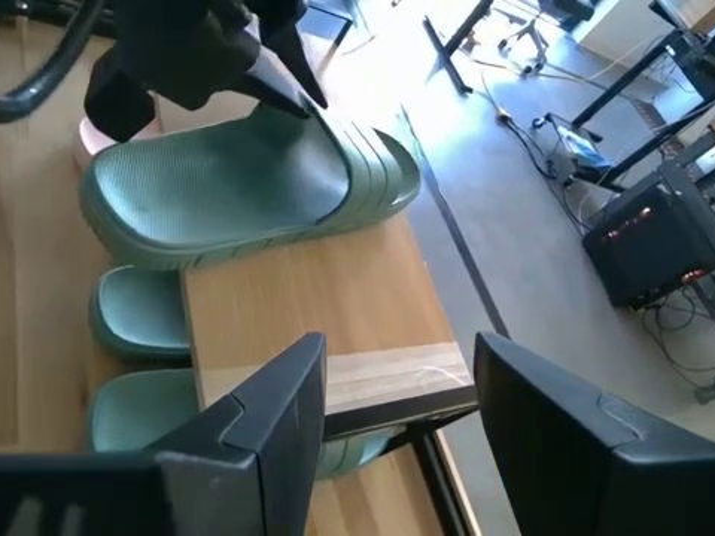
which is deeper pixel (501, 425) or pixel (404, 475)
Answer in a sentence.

Pixel (404, 475) is further away.

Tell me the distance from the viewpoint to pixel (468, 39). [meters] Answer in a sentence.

The camera is 3.68 m from pixel (468, 39).

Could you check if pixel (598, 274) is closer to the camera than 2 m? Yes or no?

no

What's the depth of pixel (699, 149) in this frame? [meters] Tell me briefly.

2.67 m from the camera.

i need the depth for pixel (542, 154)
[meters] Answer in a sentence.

I'd say 3.30 m.

